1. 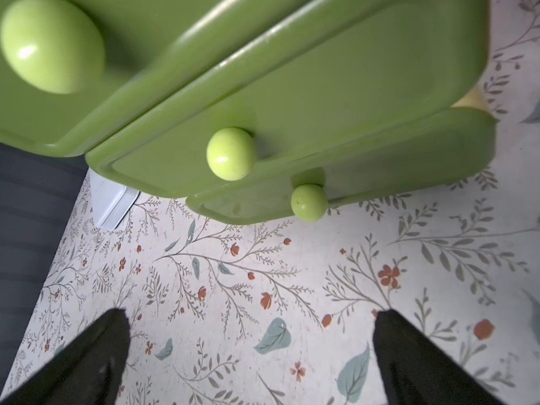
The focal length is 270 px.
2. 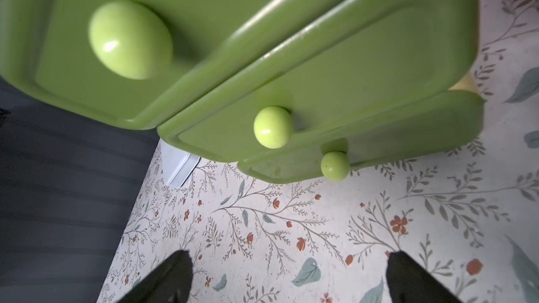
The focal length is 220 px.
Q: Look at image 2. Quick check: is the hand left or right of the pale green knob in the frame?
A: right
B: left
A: A
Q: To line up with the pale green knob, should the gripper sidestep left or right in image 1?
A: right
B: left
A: B
